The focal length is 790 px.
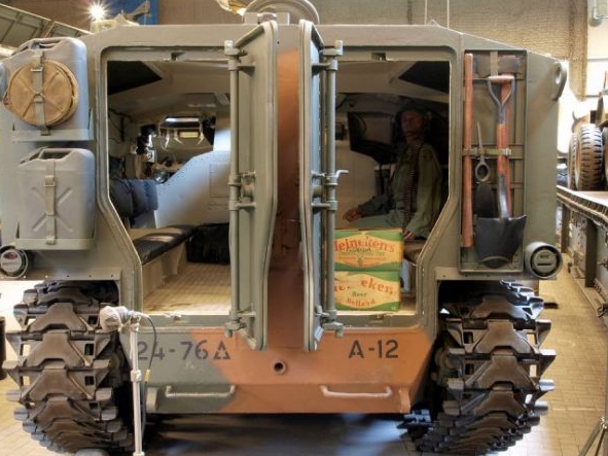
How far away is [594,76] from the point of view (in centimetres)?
1830

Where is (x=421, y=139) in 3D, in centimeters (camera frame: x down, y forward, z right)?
(-62, 550, 82)

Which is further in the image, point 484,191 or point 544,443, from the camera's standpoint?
point 544,443

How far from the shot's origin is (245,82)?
3.45 meters

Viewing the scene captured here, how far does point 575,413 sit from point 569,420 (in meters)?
0.18

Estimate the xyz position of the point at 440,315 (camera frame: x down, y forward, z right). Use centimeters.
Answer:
(45, 405, 70)

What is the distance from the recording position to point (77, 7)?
21.6 metres

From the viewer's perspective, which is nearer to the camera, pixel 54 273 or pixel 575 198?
pixel 54 273

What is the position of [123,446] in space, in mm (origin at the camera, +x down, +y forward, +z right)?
(1160, 4179, -958)

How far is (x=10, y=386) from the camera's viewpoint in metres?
6.08

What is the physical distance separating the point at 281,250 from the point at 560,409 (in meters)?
2.98

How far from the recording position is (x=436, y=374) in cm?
407

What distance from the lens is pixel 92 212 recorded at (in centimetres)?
374

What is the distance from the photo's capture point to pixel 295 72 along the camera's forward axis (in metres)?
3.41

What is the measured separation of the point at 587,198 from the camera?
8.01m

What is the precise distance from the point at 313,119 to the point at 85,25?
19.7m

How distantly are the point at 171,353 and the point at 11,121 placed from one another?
1376 mm

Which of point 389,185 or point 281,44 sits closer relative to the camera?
point 281,44

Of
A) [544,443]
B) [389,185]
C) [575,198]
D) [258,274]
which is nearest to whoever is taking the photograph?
[258,274]

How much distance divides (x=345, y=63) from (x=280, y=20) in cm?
76

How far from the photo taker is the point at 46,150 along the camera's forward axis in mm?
3701

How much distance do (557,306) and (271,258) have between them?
6.49 metres

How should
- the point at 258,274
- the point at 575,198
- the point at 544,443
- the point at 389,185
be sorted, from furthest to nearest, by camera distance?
the point at 575,198, the point at 389,185, the point at 544,443, the point at 258,274
